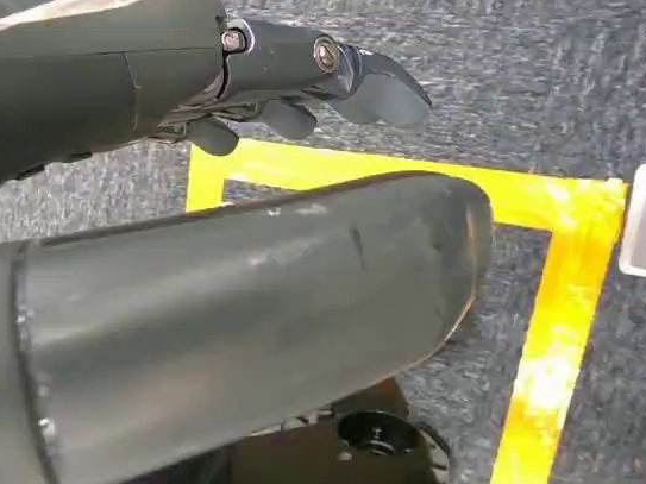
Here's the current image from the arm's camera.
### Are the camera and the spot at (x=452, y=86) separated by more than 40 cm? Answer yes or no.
yes

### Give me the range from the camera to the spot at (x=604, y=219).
56.3 cm

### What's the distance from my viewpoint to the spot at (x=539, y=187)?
58.1 cm

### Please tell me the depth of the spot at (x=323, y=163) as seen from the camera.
67.1 cm

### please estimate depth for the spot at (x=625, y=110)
54.4 cm

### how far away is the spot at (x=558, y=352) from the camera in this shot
59.5 cm

